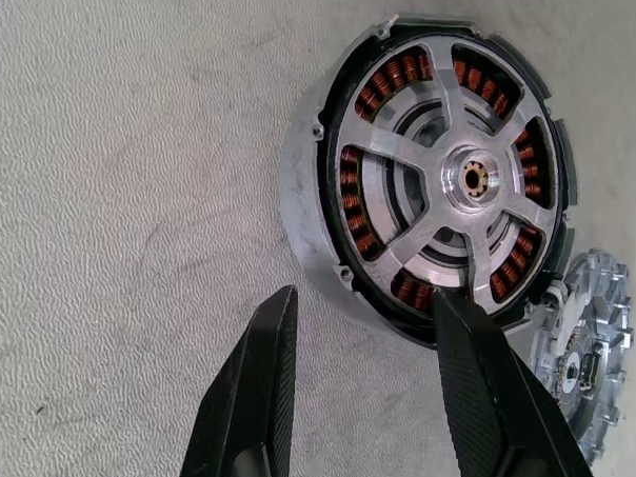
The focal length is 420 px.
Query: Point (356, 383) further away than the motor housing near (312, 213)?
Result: yep
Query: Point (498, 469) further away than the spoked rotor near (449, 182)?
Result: nope
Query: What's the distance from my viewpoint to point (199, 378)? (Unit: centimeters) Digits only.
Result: 11.0
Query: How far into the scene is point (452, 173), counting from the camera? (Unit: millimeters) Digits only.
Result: 111
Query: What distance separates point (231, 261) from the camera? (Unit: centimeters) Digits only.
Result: 11.5
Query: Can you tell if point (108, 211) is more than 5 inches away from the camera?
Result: nope
